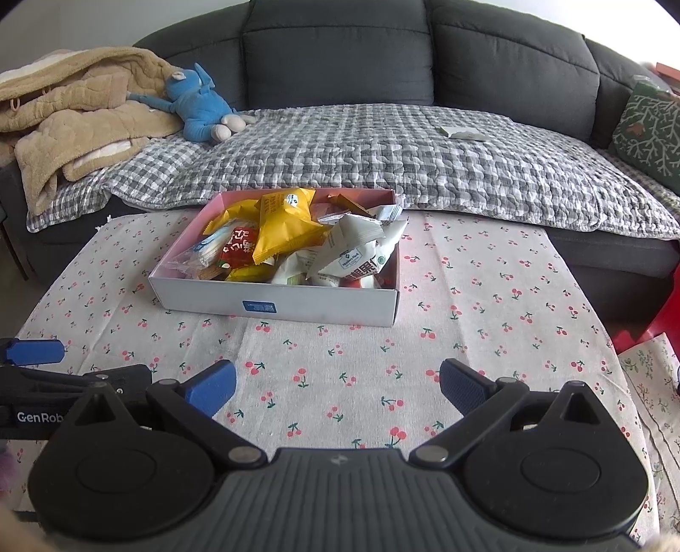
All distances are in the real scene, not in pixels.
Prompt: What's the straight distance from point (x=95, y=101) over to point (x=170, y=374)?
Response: 86.6 centimetres

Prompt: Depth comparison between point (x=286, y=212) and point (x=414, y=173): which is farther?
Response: point (x=414, y=173)

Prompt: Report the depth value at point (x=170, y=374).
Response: 25.8 centimetres

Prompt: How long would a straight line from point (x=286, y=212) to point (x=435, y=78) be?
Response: 81.3 centimetres

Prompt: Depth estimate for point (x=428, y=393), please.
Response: 23.4 centimetres

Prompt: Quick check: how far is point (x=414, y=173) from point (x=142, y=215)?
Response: 47.5 centimetres

